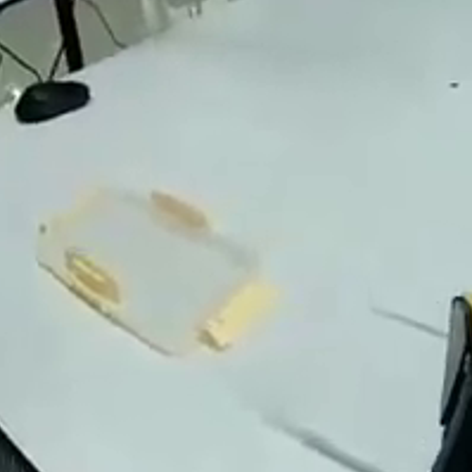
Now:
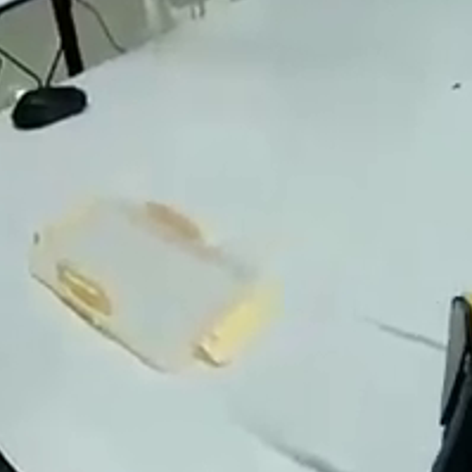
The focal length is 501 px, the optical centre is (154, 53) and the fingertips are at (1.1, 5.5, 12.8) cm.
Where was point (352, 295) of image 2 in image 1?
[352, 283]
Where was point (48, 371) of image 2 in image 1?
[55, 357]
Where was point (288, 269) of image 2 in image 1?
[288, 261]
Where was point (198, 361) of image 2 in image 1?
[202, 345]
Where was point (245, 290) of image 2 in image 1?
[249, 277]
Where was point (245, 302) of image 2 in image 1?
[249, 287]
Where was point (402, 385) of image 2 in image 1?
[401, 368]
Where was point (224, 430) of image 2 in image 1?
[229, 412]
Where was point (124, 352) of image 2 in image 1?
[130, 337]
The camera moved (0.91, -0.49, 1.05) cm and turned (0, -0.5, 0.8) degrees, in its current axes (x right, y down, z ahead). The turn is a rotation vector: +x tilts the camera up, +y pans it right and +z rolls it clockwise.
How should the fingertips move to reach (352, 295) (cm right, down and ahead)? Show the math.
Same point in image 1: (352, 283)
Lens distortion: too large to triangulate
Estimated depth ≈ 29.8 cm
Right of the camera ≈ 13.6 cm
Down from the camera ≈ 16.7 cm
From the fingertips = (right, down, depth) - fingertips = (13.6, 16.7, 29.8) - (1.1, 5.5, 12.8) = (12.5, 11.2, 17.0) cm
Between the fingers? no
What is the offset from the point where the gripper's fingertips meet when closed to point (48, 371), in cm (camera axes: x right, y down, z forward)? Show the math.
Same point in image 1: (55, 357)
Lens distortion: too large to triangulate
Estimated depth ≈ 27.6 cm
Right of the camera ≈ -7.0 cm
Down from the camera ≈ 20.9 cm
From the fingertips = (right, down, depth) - fingertips = (-7.0, 20.9, 27.6) - (1.1, 5.5, 12.8) = (-8.1, 15.4, 14.8) cm
Between the fingers? no
